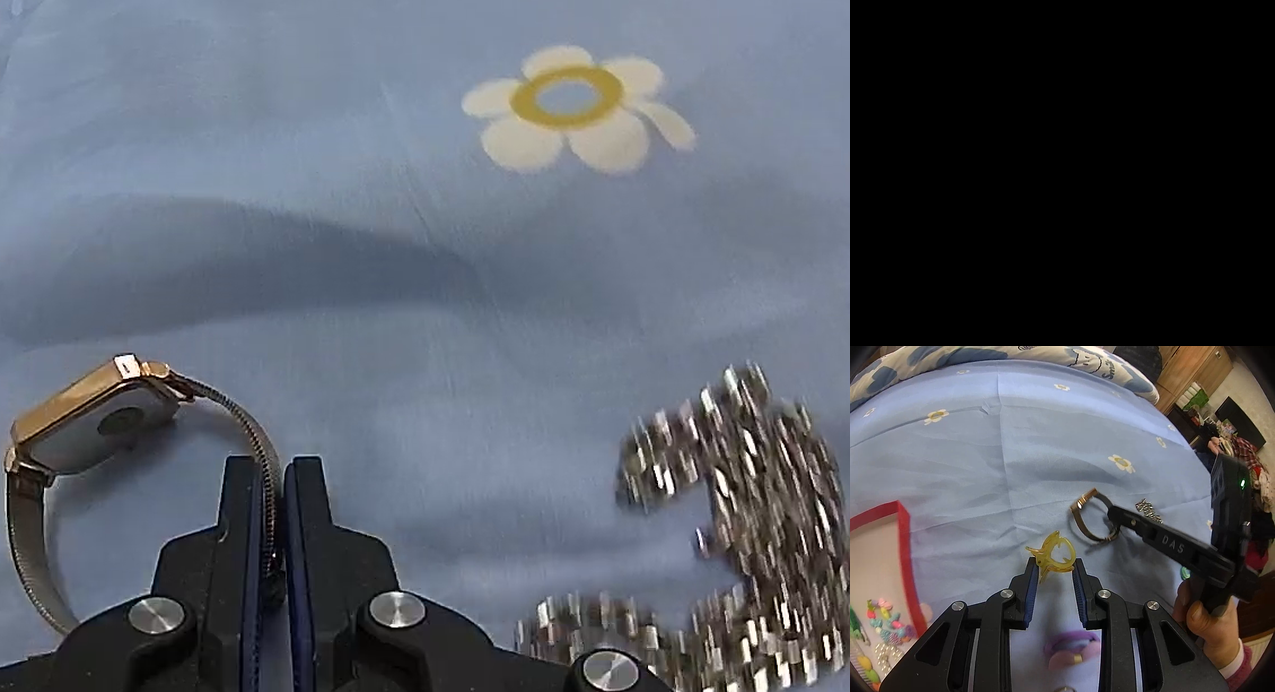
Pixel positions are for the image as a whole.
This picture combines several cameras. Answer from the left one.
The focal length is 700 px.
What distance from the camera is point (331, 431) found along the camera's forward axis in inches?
5.30

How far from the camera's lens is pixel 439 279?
0.14 m

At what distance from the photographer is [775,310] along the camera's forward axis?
12.3 centimetres

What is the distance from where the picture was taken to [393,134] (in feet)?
0.52

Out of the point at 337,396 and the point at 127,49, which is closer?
the point at 337,396

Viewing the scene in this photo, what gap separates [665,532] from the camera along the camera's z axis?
4.45 inches

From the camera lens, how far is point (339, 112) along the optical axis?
16.7 cm

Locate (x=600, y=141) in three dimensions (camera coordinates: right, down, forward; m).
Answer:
(0.040, -0.043, 0.145)

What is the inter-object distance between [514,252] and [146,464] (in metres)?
0.09

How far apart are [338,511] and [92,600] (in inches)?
2.24

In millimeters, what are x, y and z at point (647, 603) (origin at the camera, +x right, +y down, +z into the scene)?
(39, 43, 108)

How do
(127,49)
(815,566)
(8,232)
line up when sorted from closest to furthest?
(815,566), (8,232), (127,49)

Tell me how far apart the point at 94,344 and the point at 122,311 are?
0.035ft

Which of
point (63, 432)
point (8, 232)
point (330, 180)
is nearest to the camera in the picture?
point (63, 432)

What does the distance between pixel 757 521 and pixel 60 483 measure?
0.474 feet

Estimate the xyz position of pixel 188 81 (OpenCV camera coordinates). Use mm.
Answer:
(-69, -79, 189)

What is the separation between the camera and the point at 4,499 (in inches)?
5.60

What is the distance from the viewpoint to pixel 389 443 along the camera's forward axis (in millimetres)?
131

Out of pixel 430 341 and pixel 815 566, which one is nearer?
pixel 815 566

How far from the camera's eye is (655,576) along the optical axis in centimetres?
11.0

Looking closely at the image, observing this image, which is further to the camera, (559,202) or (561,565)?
(559,202)

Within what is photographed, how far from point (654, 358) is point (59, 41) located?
0.780 ft

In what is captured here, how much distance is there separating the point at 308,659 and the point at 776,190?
4.91 inches
